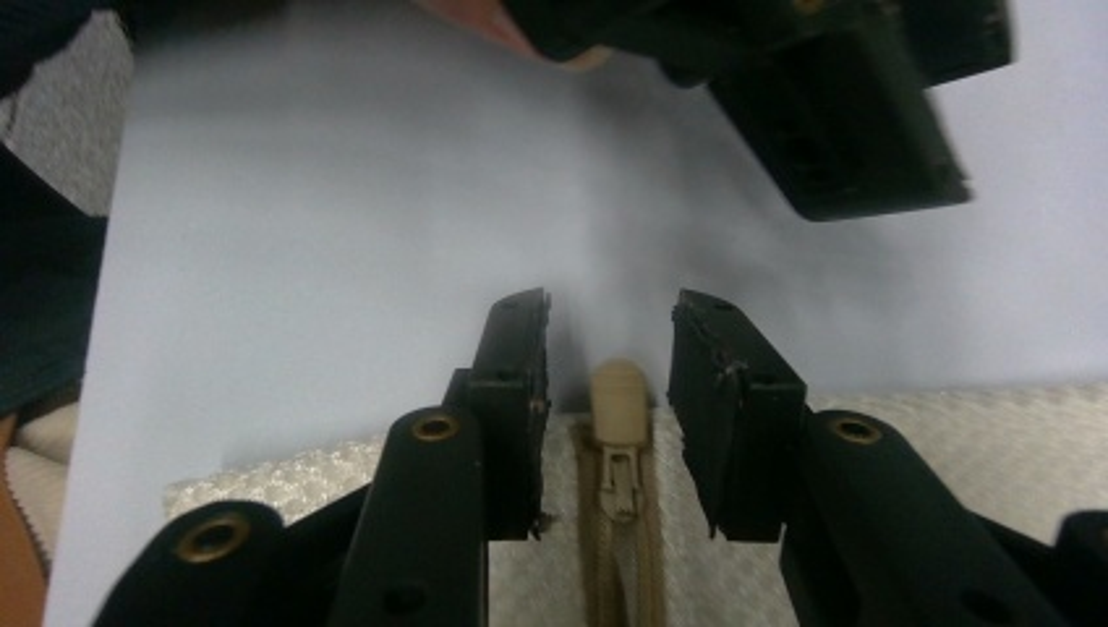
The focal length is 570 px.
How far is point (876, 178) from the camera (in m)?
0.086
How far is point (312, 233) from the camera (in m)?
0.127
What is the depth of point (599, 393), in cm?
10.4
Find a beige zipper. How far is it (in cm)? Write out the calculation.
Position in the image: (618, 484)
Edges: (581, 496), (656, 492)
Apparent size = √((656 - 581)² + (496 - 492)²) = 75 px
Real size ≈ 1.4 cm
Depth = focal length × real size / apparent size = 570 × 1.4 / 75 = 10.6 cm
